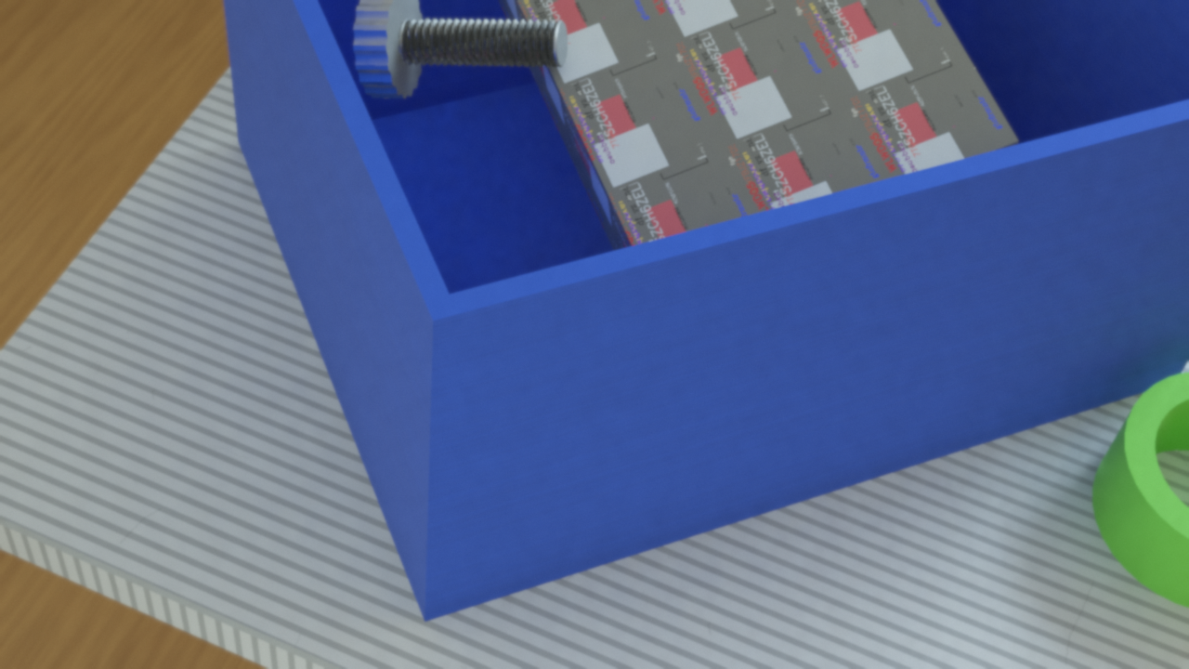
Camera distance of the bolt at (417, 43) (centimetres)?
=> The camera is 74.7 centimeters from the bolt at (417, 43).
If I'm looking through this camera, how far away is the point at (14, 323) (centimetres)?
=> The camera is 170.7 centimeters from the point at (14, 323).
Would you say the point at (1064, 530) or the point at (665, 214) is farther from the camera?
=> The point at (1064, 530), it's more distant.
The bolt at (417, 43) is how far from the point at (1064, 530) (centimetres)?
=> I'd say 37.8 centimeters.
